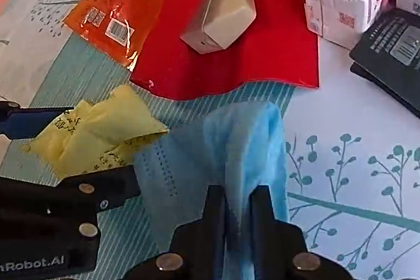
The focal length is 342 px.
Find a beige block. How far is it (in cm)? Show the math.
Position in the image: (221, 8)
Edges: (204, 2), (249, 25)
Apparent size = √((249 − 204)² + (25 − 2)²) = 51 px
Physical size ≈ 3.1 cm
Depth = focal length × physical size / apparent size = 342 × 3.1 / 51 = 20.8 cm
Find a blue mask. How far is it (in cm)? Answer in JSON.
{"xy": [214, 142], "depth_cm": 13.4}
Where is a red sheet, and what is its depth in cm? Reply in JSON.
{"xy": [249, 53], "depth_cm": 20.4}
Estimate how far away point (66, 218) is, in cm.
12.1
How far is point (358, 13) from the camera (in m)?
0.165
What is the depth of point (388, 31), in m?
0.172
